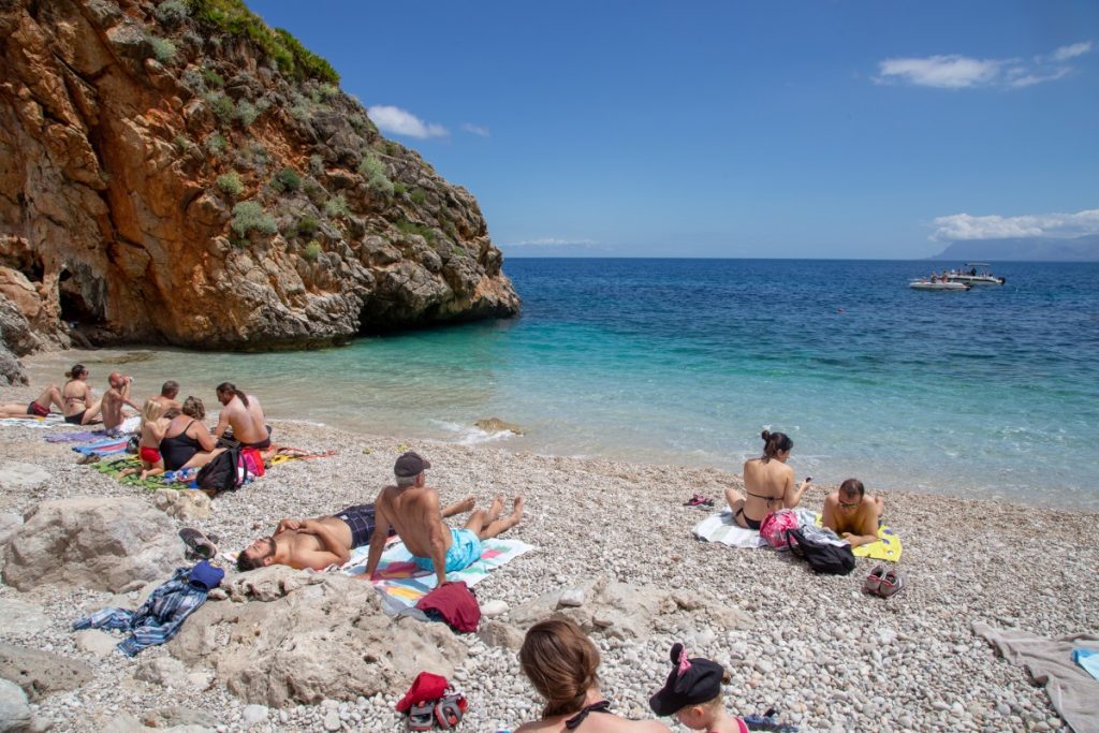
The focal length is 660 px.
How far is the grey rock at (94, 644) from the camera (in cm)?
496.1
